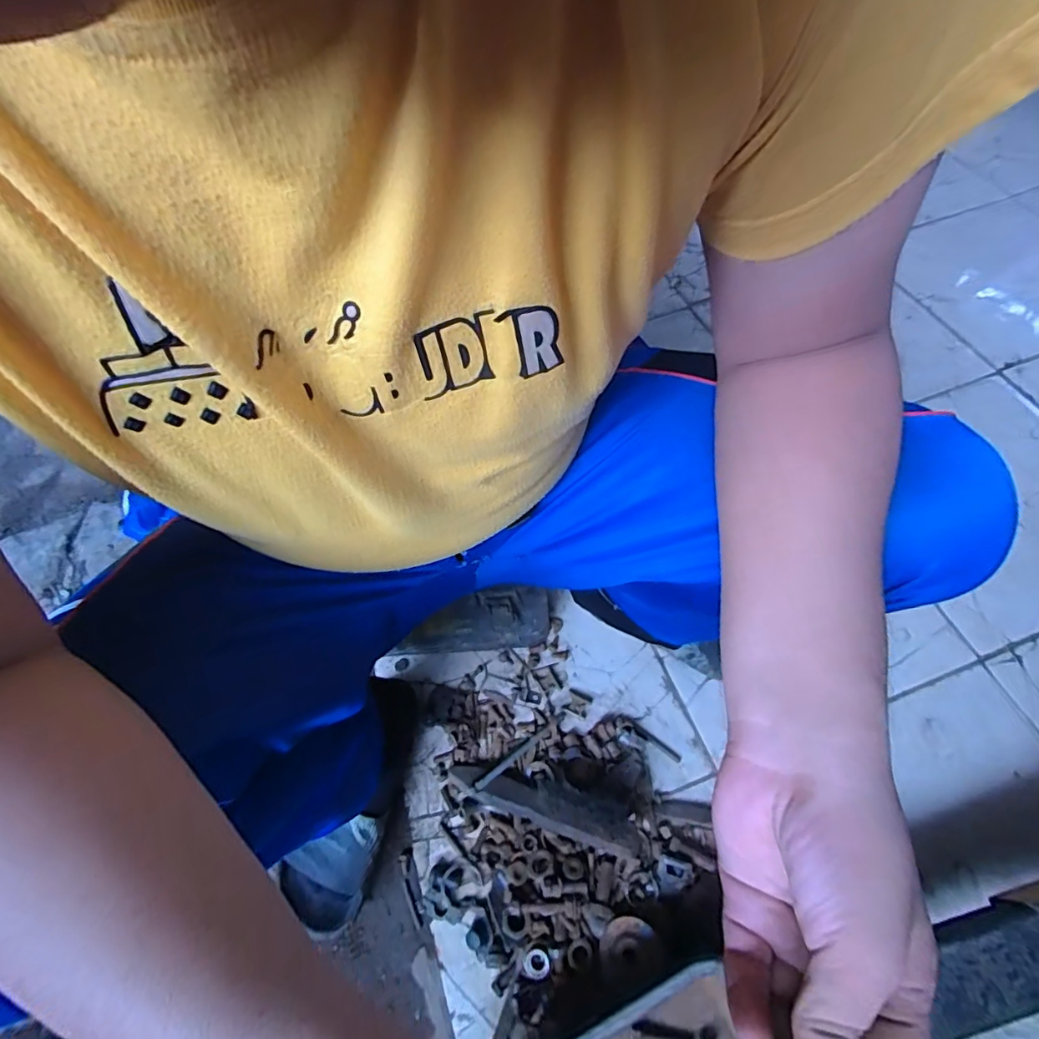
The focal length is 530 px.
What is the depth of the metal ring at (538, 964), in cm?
59.6
